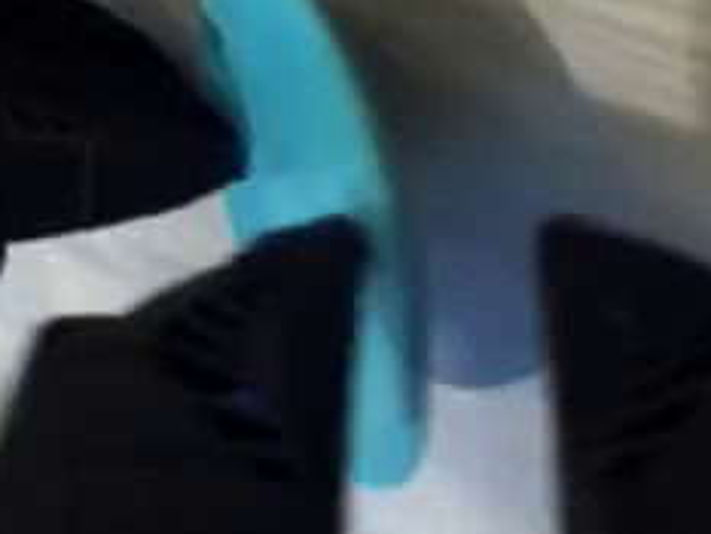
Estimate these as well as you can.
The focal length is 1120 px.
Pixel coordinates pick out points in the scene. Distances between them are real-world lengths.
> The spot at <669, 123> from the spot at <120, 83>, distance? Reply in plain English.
Estimated: 12.5 cm.
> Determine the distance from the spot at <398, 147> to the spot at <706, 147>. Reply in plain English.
Somewhere around 7.3 cm.
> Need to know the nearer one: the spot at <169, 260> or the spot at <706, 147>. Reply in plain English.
The spot at <706, 147>, by the look of it.
